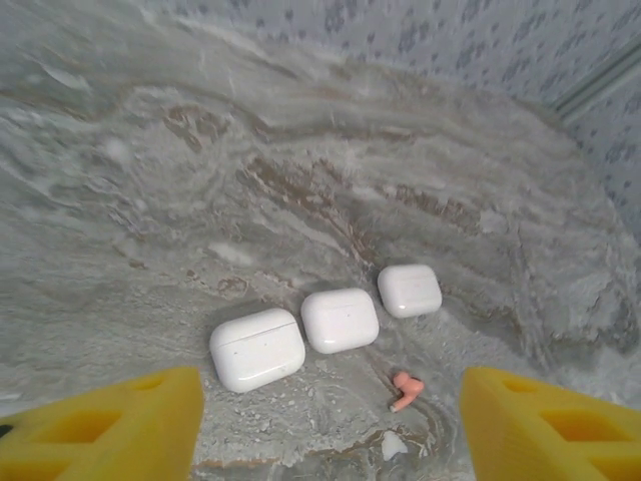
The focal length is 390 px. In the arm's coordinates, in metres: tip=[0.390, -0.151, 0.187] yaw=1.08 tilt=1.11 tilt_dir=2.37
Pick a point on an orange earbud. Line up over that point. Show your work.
Orange earbud: pixel (405, 388)
Going straight down, the gripper lands at: (178, 447)
Offset right in the picture ≈ 0.155 m
Offset up in the picture ≈ 0.048 m
Picture right, in the arm's axes = (cos(yaw), sin(yaw)) = (cos(1.08), sin(1.08)) = (0.471, 0.882)
Picture up, in the arm's axes = (-sin(yaw), cos(yaw)) = (-0.882, 0.471)
Move = offset right · picture right + offset up · picture up = 0.155 · (0.471, 0.882) + 0.048 · (-0.882, 0.471) = (0.031, 0.159) m
New position = tip + move = (0.390, -0.151) + (0.031, 0.159) = (0.421, 0.008) m
Length of the move = √(0.031² + 0.159²) = 0.162 m
Lined up before moving (within 0.02 m)? 0.162 ≥ 0.02, so no
